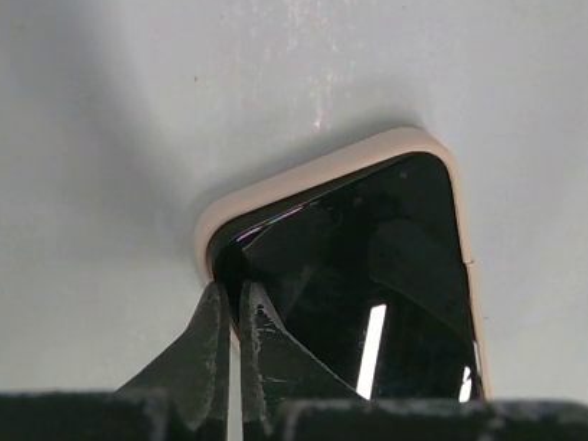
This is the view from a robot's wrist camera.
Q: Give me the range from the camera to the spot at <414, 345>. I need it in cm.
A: approx. 18.9 cm
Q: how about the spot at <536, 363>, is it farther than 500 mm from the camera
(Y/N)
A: N
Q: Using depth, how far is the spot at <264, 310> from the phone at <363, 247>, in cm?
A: approx. 5.0 cm
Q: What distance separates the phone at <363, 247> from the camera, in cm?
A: approx. 16.1 cm
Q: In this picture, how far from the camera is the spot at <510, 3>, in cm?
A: approx. 14.7 cm
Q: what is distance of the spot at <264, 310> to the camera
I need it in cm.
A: approx. 12.0 cm
